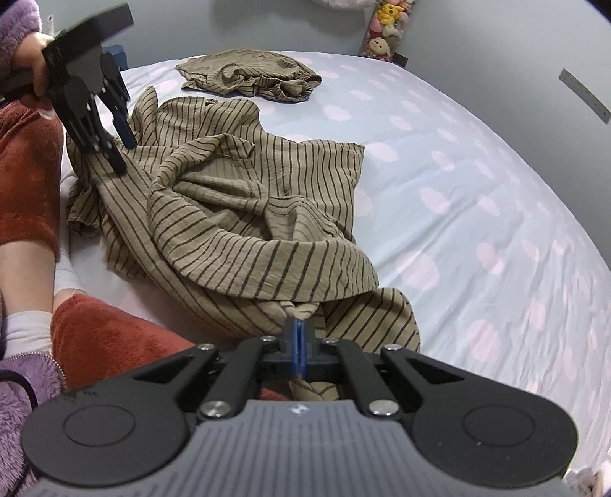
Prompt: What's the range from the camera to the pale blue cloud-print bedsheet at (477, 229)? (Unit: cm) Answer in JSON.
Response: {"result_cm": 47.7}

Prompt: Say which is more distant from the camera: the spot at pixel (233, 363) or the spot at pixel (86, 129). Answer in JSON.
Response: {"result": "spot at pixel (86, 129)"}

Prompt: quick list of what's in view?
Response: striped garment, folded tan cloth, spotted sheet, two black grippers, plush toys, person's legs and hand

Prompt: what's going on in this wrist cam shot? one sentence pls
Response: A person kneels or sits by a pale spotted sheet, with a black gripper in hand over a striped tan garment, and another gripper is in the foreground.

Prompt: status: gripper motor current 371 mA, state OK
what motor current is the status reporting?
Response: The gripper motor current is 371 mA.

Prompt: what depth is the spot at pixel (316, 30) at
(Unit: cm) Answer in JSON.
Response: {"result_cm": 145.4}

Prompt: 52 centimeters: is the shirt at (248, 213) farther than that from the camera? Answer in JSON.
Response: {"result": false}

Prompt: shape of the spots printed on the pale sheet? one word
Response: Round

